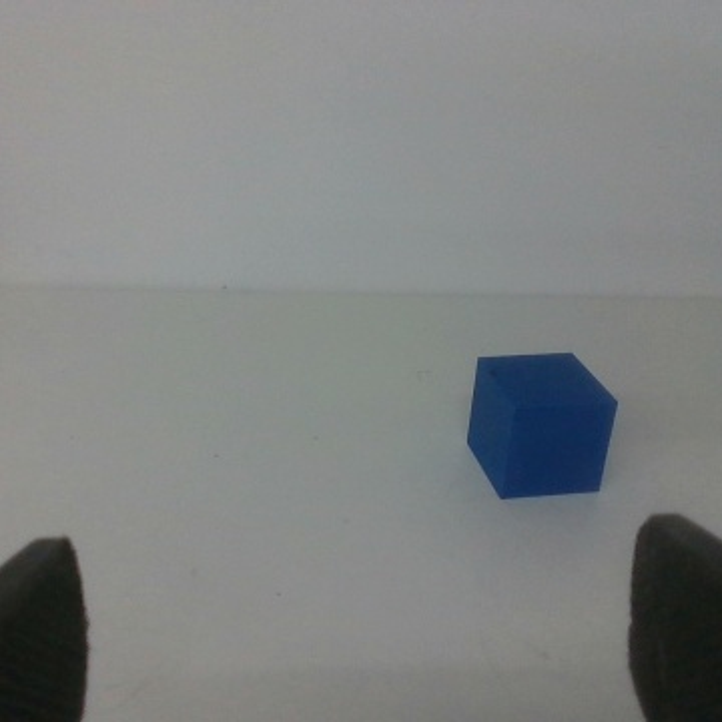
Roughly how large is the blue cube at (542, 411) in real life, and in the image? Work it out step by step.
True span: about 7.1 cm
Edges: (542, 353), (542, 496)
Span in the image = 496 - 353 = 143 px
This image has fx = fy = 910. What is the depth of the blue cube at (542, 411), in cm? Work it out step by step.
Depth = focal length * true span / span in the image = 910 * 7.1 / 143 = 45.2 cm
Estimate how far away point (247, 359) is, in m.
0.57
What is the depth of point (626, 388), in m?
0.56
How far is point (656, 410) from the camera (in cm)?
53.2
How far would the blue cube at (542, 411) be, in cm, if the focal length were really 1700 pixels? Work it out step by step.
Depth = focal length * true span / span in the image = 1700 * 7.1 / 143 = 84.4 cm
